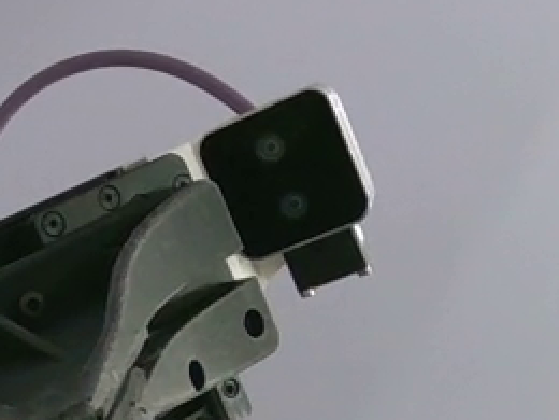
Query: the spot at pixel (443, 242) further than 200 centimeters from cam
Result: No.
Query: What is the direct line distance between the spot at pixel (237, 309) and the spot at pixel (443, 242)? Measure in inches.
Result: 24.3 inches.
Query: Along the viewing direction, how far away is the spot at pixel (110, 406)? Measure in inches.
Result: 6.3 inches.
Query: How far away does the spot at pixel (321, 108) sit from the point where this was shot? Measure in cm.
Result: 27.8 centimeters.
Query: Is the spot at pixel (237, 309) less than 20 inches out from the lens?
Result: Yes.
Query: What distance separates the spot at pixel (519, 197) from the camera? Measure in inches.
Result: 33.7 inches.
